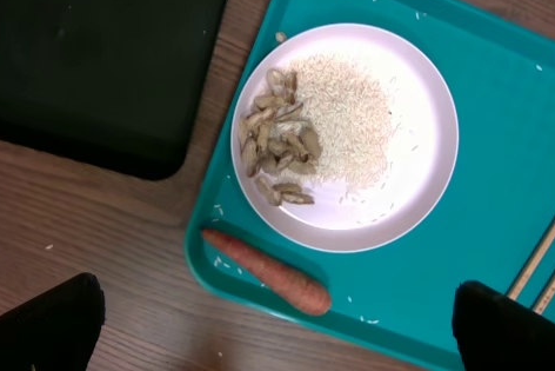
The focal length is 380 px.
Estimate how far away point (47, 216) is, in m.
0.33
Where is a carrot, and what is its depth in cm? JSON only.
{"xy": [300, 290], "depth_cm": 32.0}
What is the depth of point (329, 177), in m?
0.33
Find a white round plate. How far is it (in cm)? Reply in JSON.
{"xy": [353, 222], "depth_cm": 33.7}
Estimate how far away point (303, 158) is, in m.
0.32
